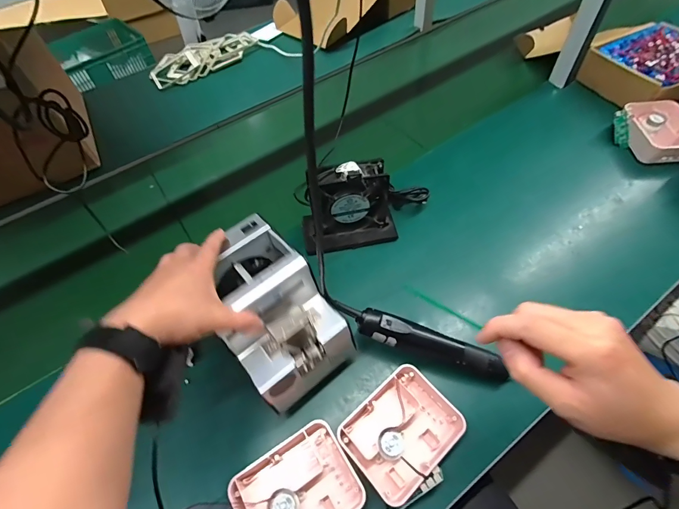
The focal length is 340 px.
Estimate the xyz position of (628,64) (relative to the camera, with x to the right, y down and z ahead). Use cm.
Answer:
(58.7, -38.6, 71.1)

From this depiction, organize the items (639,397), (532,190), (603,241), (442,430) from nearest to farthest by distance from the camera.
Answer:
(639,397)
(442,430)
(603,241)
(532,190)

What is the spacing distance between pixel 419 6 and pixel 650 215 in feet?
2.62

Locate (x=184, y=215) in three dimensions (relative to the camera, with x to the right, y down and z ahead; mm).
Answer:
(-306, -76, 671)

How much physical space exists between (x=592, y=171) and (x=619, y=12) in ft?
3.00

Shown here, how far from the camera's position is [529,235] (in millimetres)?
602

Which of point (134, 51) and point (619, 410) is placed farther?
point (134, 51)

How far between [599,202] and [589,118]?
217mm

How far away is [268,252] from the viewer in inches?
17.84

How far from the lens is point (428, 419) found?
17.19 inches

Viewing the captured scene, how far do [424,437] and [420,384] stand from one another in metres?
0.06

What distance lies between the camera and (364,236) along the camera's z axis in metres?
0.58

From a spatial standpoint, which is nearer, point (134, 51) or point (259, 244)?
point (259, 244)

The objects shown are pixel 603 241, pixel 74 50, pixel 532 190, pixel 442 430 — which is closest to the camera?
pixel 442 430

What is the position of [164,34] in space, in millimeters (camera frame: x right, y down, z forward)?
(-1093, -1374, 2110)

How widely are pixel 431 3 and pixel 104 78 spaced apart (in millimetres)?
1837

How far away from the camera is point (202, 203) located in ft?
2.27

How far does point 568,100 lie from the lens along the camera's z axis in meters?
0.77

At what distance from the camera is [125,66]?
192.6 cm

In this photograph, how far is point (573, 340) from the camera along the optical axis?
0.797 ft

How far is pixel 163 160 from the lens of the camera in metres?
0.76

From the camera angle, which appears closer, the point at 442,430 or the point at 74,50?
the point at 442,430

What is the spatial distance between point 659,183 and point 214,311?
77.0cm
